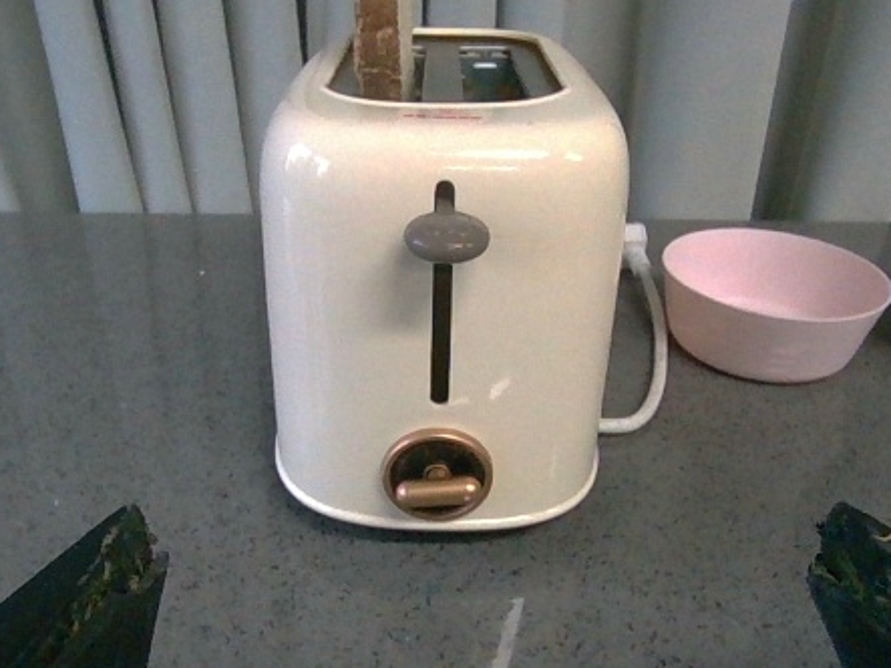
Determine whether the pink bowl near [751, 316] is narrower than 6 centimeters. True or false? False.
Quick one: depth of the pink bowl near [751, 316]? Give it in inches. 15.5 inches.
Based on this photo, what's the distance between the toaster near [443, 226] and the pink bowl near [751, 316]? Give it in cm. 22.9 centimeters.
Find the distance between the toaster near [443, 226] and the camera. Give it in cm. 23.1 centimeters.
